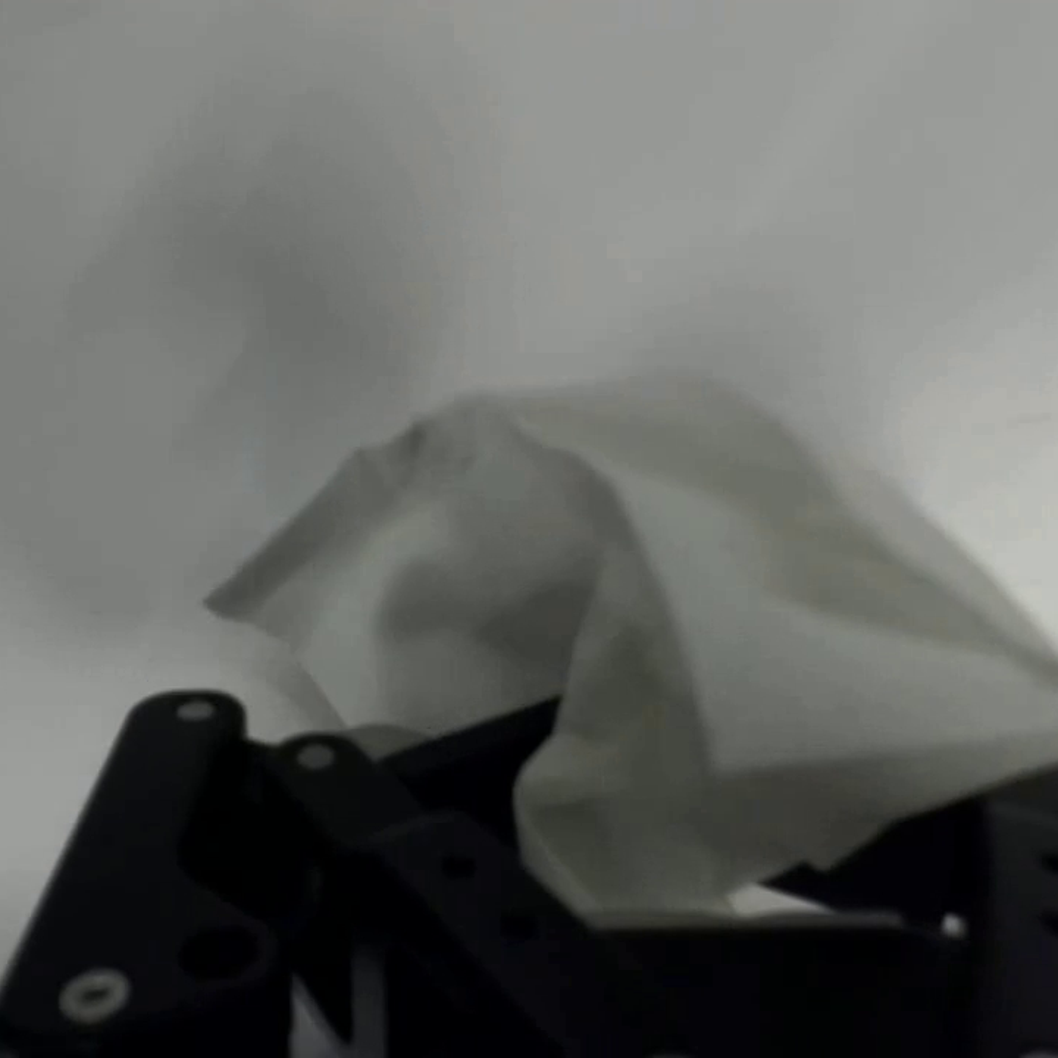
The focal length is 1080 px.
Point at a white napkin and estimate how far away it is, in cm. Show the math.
Location: (600, 545)
Endpoints: (412, 429), (882, 827)
Size in pixels = √((882 - 412)² + (827 - 429)²) = 616 px
True size ≈ 8.2 cm
Depth = focal length × true size / size in pixels = 1080 × 8.2 / 616 = 14.4 cm
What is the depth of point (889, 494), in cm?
16.1
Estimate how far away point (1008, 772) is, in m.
0.110
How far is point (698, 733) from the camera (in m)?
0.121
